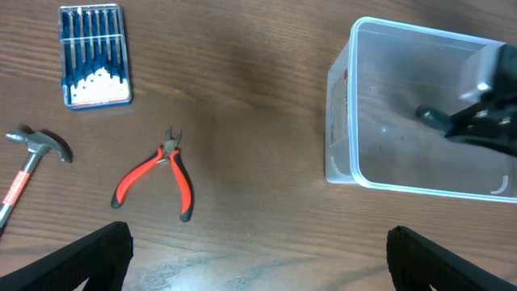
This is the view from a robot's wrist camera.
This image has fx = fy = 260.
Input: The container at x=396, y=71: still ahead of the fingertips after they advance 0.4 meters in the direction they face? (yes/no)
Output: No
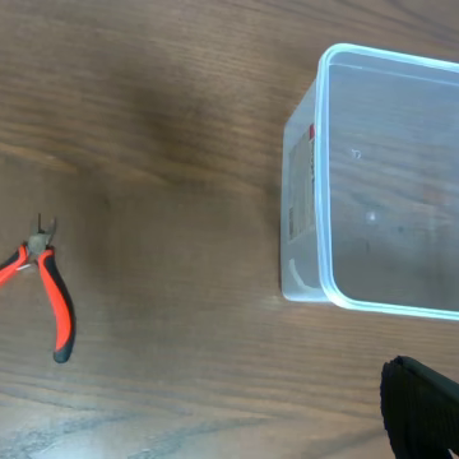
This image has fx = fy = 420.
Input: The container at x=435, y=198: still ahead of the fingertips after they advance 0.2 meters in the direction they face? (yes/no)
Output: Yes
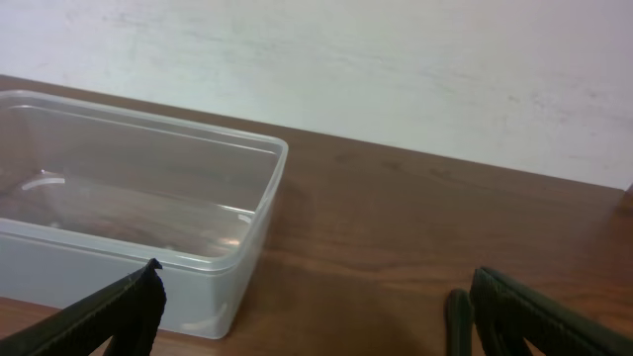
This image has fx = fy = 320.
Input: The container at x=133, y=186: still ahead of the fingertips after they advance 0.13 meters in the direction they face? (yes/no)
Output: Yes
